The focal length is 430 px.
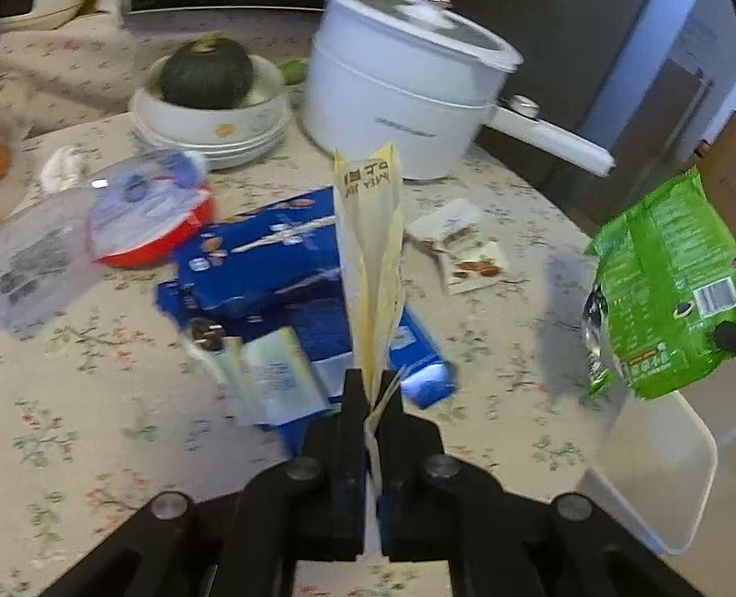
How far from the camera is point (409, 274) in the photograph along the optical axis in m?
0.39

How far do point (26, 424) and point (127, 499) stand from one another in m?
0.08

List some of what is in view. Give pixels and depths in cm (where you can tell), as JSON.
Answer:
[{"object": "white trash bin", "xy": [660, 472], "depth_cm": 49.3}, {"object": "white electric pot", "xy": [409, 74], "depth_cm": 36.9}, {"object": "dark squash", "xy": [208, 94], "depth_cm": 34.8}, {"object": "cream snack pouch", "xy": [370, 249], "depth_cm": 13.0}, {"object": "clear plastic bag", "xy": [27, 262]}, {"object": "small white wrapper", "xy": [459, 245], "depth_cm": 39.7}]

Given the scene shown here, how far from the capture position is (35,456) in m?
0.19

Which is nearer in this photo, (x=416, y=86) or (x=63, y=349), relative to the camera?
(x=63, y=349)

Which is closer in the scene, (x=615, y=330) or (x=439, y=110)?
(x=615, y=330)

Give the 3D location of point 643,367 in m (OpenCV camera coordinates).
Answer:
(0.198, 0.052, 0.259)

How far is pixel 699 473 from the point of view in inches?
16.39

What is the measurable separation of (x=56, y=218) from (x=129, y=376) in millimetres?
117

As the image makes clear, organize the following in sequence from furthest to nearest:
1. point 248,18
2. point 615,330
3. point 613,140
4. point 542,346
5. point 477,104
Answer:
point 613,140 > point 248,18 > point 477,104 > point 542,346 > point 615,330

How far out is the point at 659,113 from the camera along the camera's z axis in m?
0.59

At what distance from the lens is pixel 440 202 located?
482 millimetres

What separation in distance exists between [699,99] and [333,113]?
0.91 m

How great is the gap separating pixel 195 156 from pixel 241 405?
227 mm

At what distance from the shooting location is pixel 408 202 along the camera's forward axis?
1.513 ft

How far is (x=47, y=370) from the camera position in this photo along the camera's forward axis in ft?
0.75

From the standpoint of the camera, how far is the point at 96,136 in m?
0.38

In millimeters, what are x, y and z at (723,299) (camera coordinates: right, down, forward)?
(243, 5, 219)
